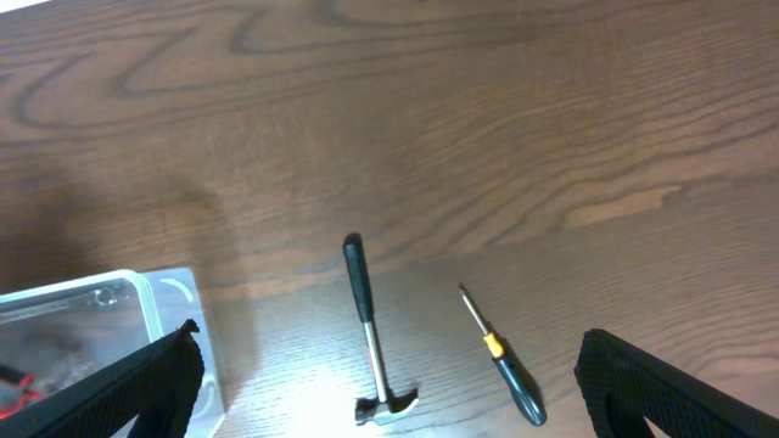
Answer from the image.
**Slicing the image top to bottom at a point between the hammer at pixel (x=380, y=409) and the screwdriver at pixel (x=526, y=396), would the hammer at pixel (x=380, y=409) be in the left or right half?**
left

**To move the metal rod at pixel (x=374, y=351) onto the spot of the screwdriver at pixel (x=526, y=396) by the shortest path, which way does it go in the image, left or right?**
right

